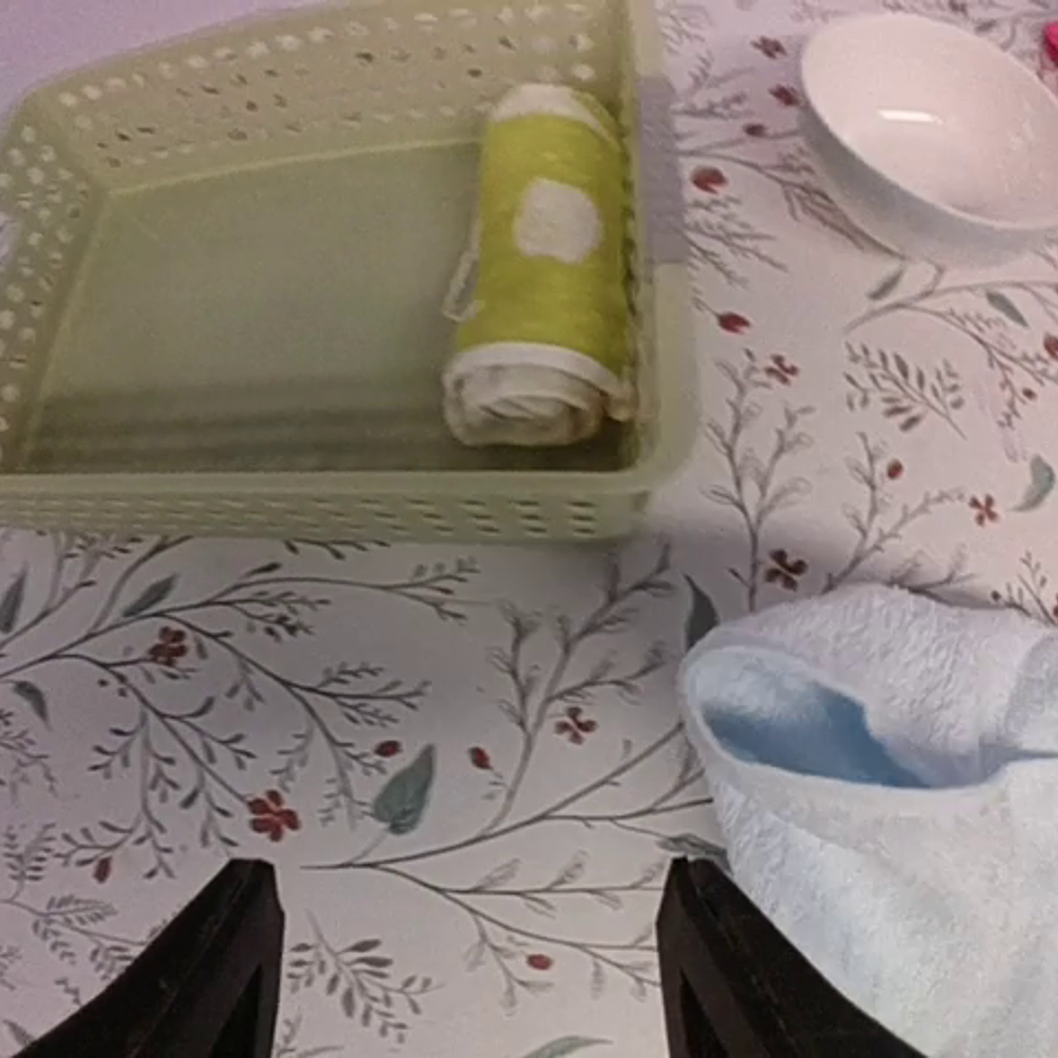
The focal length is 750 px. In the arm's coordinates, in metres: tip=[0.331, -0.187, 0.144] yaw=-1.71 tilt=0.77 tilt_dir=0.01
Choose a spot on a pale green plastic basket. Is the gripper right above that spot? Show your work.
Pale green plastic basket: at (208, 351)
Where the gripper would land: (540, 816)
Error right in the picture ≈ -0.134 m
Error up in the picture ≈ 0.183 m
Picture right, in the arm's axes = (cos(yaw), sin(yaw)) = (cos(-1.71), sin(-1.71)) = (-0.139, -0.990)
Picture up, in the arm's axes = (-sin(yaw), cos(yaw)) = (0.990, -0.139)
Move = error right * picture right + error up * picture up = -0.134 * (-0.139, -0.990) + 0.183 * (0.990, -0.139) = (0.200, 0.107) m
New position = tip + move = (0.331, -0.187) + (0.200, 0.107) = (0.531, -0.080) m
Distance to move = sqrt(0.200^2 + 0.107^2) = 0.227 m
Lined up (within 0.02 m)? 0.227 >= 0.02, so no
